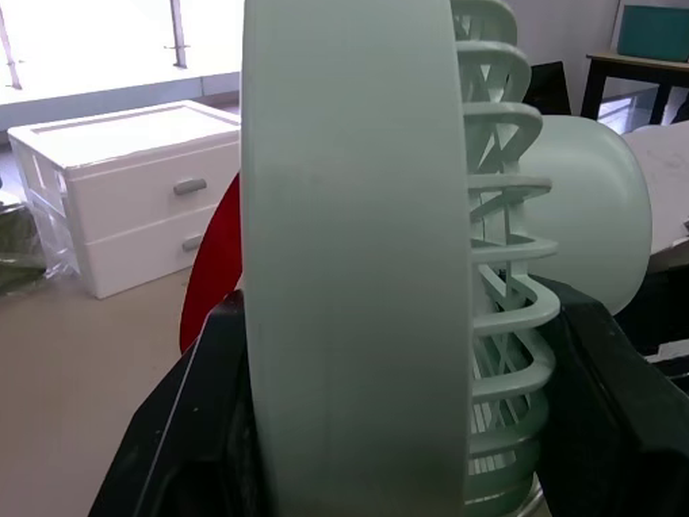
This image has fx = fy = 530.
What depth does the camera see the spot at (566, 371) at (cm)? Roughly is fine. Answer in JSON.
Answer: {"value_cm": 7}
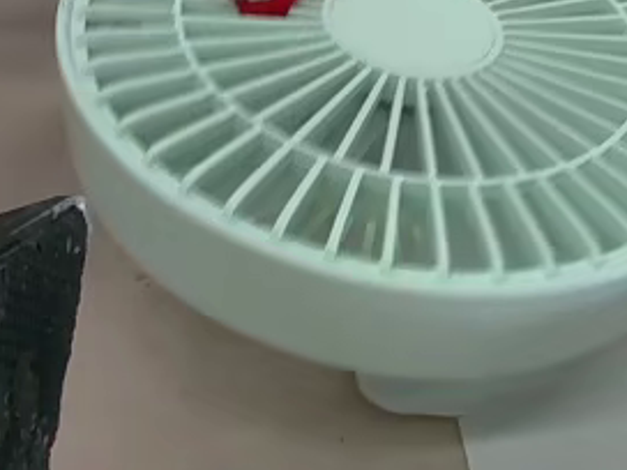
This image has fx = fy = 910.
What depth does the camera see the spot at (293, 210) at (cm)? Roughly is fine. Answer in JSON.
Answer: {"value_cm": 15}
